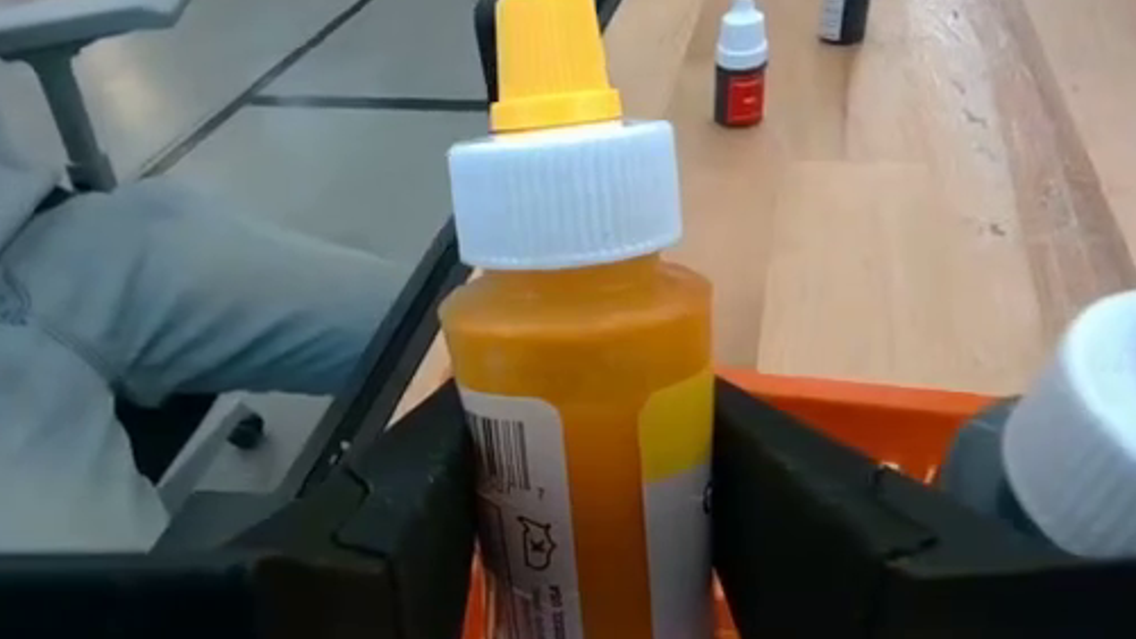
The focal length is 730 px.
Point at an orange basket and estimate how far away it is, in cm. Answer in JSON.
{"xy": [896, 422], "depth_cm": 12.1}
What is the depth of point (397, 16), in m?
2.817
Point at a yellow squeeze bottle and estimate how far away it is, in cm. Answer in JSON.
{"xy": [579, 331], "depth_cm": 7.7}
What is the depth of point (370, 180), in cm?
191.3
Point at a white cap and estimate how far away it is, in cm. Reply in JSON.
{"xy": [744, 26], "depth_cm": 25.7}
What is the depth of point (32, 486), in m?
0.490
